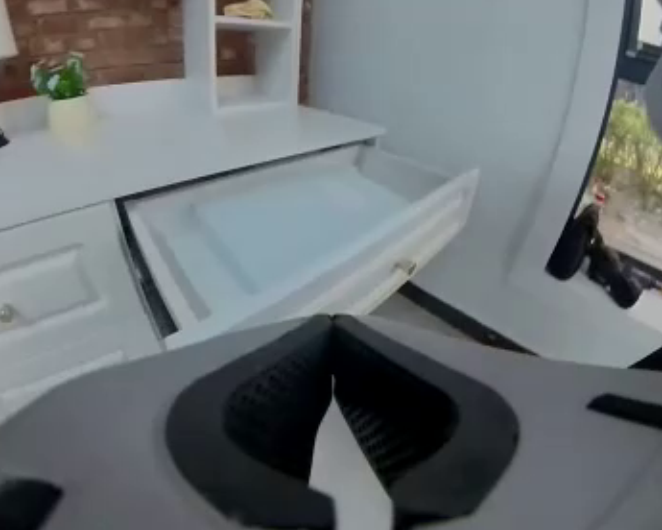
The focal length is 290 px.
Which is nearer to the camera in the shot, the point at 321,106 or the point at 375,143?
the point at 375,143

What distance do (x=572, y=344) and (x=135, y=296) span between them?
1.210 metres

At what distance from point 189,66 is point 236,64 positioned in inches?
10.26

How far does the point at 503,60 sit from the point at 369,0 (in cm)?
55.0

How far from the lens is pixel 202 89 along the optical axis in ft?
2.161

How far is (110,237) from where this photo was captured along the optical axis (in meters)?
0.349

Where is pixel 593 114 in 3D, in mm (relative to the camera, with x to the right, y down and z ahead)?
(684, -331, 518)

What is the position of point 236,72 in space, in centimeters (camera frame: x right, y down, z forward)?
(-36.3, -70.4, 88.7)

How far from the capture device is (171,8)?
60.9 cm

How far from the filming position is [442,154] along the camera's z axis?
881 millimetres

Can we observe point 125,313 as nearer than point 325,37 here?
Yes

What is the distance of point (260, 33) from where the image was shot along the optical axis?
30.05 inches

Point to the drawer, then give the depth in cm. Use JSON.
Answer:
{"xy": [288, 231], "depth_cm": 41.7}

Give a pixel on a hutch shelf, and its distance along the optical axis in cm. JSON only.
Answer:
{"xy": [248, 6], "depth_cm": 56.4}

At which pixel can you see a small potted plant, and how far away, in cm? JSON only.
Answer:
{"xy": [64, 79], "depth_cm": 40.7}

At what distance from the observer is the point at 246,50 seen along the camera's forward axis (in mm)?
858

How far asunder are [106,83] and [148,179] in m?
0.666

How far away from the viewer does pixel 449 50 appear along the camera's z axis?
0.684 metres

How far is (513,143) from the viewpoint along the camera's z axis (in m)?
0.707

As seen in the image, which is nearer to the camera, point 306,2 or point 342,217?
point 342,217
